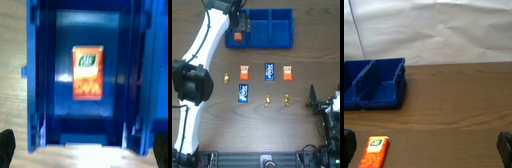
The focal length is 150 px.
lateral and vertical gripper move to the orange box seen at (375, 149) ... Left: 95mm and down: 152mm
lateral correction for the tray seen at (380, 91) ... Left
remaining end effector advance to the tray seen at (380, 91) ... 318mm
